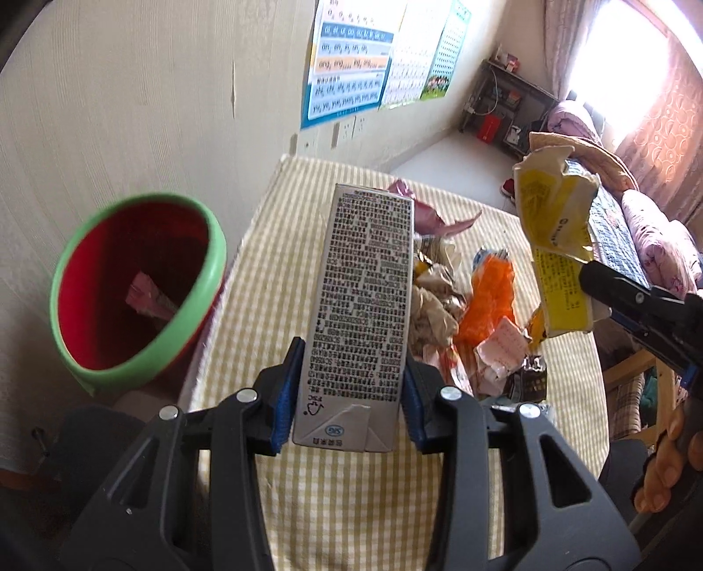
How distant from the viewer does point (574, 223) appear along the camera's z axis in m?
0.095

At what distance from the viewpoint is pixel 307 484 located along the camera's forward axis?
0.162 m

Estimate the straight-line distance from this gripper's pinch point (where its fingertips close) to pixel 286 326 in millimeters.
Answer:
125

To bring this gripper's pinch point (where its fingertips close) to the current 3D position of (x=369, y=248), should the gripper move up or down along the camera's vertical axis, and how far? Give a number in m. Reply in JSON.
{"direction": "up", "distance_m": 0.046}

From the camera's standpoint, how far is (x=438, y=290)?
24.2 centimetres

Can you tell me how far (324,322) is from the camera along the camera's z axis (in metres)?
0.096

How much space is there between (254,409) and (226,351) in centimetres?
16.7

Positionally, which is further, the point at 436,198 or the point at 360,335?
the point at 436,198

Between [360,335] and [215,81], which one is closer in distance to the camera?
[360,335]

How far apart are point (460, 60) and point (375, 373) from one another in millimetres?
1747

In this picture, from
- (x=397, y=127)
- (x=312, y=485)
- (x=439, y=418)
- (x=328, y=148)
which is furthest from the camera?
(x=397, y=127)

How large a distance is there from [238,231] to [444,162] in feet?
4.431

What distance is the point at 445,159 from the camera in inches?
59.99

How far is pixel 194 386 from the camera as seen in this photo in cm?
18.8

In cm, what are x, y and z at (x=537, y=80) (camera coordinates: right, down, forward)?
(169.5, -177.2, 149.9)

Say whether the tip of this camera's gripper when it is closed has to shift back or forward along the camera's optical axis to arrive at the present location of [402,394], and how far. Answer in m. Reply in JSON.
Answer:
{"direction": "back", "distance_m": 0.040}

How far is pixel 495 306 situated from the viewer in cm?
25.4

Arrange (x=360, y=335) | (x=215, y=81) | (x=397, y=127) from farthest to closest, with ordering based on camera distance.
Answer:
(x=397, y=127) > (x=215, y=81) > (x=360, y=335)

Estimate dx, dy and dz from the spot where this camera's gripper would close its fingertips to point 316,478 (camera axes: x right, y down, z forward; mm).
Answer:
(-26, 124, 36)

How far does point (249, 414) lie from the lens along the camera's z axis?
69mm

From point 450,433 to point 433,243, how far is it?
0.849 feet

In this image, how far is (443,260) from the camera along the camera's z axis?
0.906 feet

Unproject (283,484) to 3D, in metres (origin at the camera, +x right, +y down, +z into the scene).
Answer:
(-0.051, 0.161, 0.158)

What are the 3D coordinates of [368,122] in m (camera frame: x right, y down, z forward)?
(0.064, -0.533, 0.828)

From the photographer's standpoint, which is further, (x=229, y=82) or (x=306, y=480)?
(x=229, y=82)

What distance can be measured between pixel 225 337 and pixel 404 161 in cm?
137.4

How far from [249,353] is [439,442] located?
193mm
